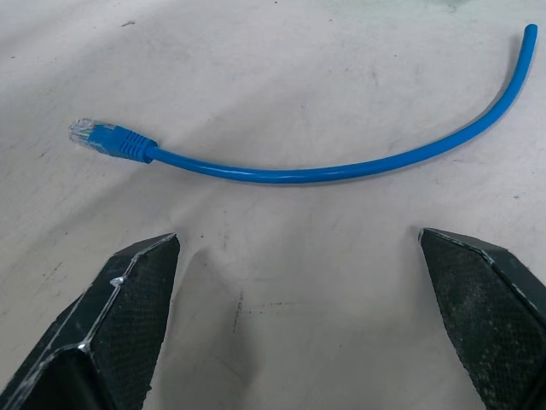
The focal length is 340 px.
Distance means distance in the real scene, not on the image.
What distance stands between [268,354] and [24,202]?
113 millimetres

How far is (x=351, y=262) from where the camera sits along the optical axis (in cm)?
10.6

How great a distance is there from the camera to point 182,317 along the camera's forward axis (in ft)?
0.33

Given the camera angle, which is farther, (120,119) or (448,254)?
(120,119)

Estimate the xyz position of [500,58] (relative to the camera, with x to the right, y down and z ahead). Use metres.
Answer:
(0.106, -0.067, 0.152)

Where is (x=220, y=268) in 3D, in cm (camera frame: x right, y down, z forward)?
(-1.6, 2.1, 10.9)

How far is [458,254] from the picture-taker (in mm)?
80

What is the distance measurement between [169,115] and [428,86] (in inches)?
4.54

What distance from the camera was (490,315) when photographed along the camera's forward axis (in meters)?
0.07

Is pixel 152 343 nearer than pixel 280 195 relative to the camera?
Yes

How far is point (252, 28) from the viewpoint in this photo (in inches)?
7.45

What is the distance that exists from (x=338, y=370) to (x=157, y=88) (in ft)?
0.48

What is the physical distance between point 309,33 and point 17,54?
0.17 meters

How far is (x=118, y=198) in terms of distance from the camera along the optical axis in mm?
128

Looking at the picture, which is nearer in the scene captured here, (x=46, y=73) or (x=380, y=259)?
(x=380, y=259)

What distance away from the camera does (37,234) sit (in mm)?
123

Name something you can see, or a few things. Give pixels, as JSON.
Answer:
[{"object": "cable", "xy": [341, 166]}]

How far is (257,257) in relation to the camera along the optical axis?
11.0cm
